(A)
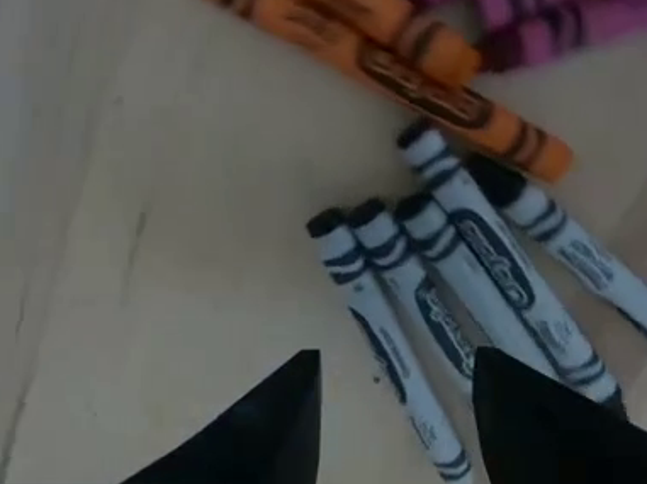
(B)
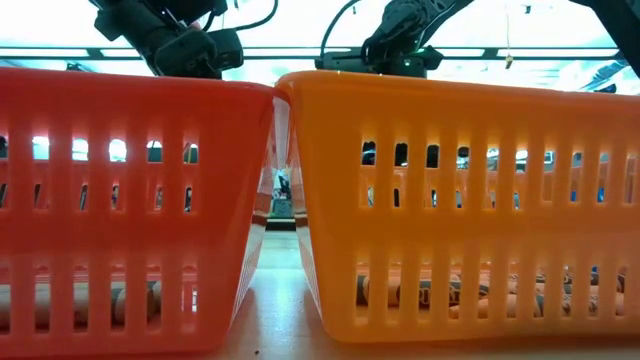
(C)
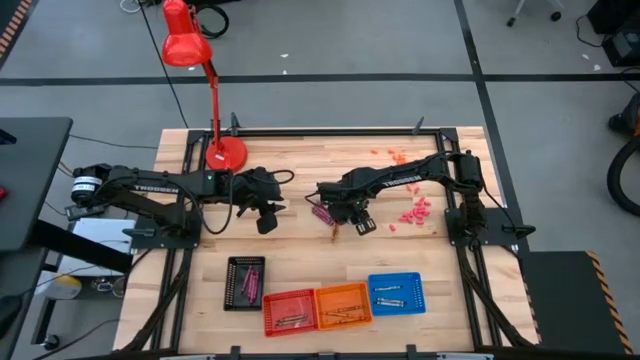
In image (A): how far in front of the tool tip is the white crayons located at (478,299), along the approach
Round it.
Roughly 2 cm.
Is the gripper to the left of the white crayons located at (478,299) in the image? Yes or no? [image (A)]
Yes.
